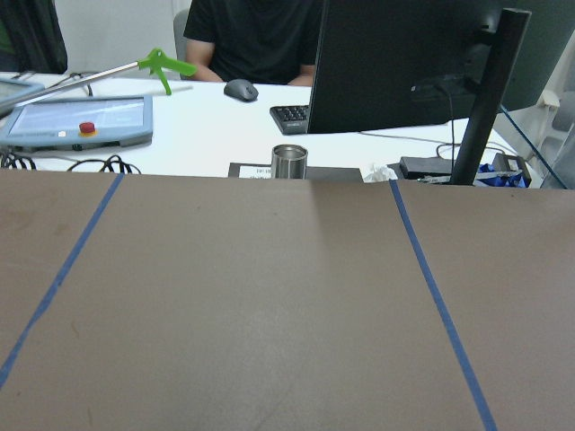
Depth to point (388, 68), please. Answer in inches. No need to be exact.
25 inches

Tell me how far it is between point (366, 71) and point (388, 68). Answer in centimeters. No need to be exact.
4 centimeters

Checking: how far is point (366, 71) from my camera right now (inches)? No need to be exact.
25 inches

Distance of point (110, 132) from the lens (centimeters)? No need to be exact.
86 centimeters

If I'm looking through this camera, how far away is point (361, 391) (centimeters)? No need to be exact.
35 centimeters

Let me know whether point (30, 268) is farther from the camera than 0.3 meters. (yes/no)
Yes

